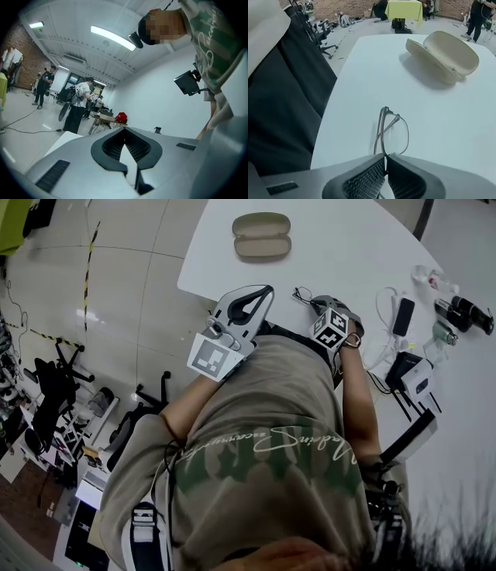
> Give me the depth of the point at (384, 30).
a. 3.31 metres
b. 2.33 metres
b
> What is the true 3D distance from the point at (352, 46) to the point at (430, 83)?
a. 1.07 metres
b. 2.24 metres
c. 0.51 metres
b
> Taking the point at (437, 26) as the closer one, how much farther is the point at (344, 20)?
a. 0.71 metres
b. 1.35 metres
a
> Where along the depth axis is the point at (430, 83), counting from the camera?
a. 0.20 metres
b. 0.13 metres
a
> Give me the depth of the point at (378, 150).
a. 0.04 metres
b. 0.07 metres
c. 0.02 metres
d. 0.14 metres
d
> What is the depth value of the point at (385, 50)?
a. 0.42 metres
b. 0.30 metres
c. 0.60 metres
b
